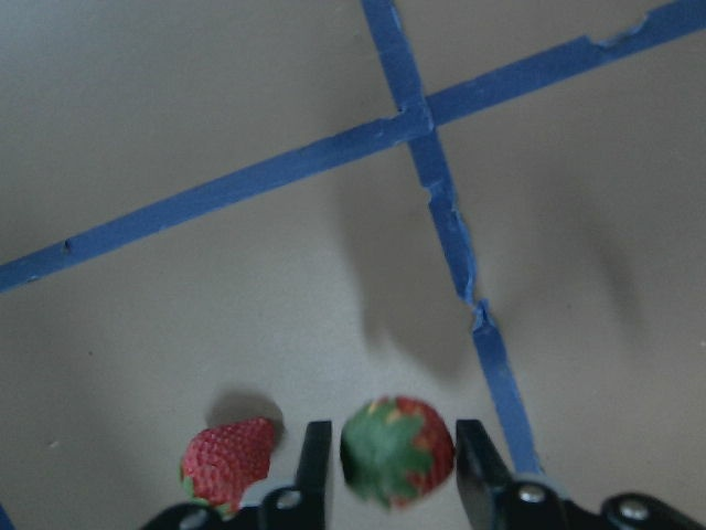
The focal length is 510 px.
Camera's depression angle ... 73°
